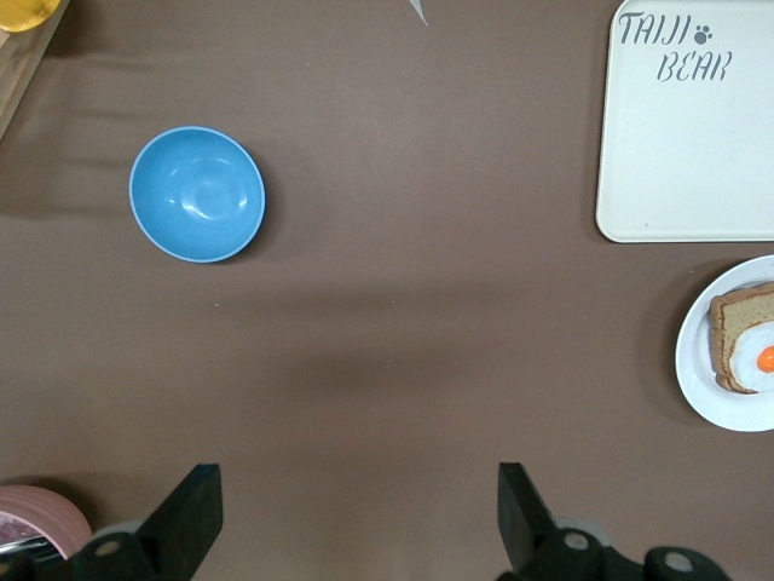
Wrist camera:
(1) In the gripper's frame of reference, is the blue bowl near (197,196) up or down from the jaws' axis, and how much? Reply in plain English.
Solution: For the arm to point straight at the blue bowl near (197,196), its up/down shift in gripper coordinates is 0.14 m up.
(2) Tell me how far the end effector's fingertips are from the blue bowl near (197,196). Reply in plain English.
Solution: The Euclidean distance from the gripper fingertips to the blue bowl is 0.43 m.
